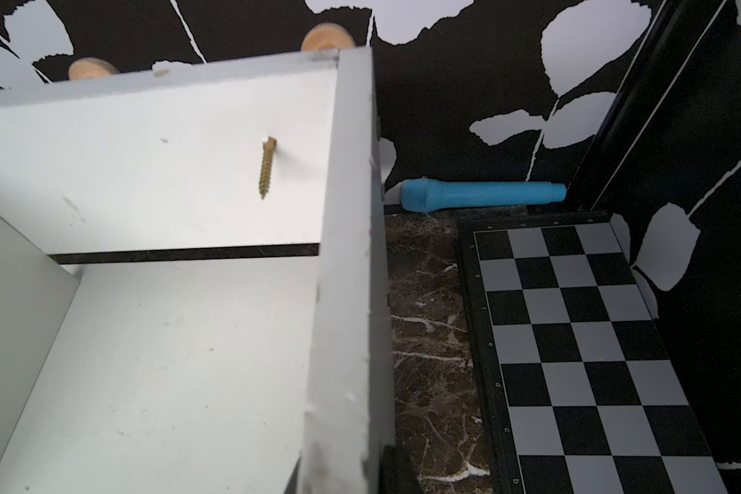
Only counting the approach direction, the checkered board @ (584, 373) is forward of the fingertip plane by 20.6 cm.
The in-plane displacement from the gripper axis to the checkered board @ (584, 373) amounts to 22.9 cm right and 16.3 cm down.
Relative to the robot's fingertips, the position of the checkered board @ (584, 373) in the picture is higher.
